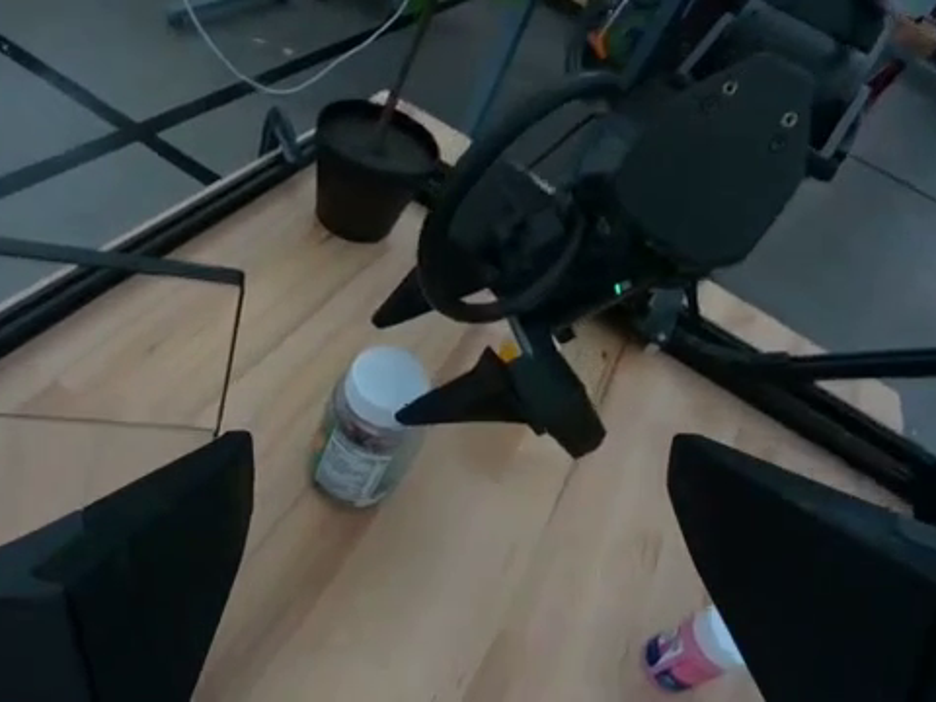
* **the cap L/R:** Left
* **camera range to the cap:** 14.9 in
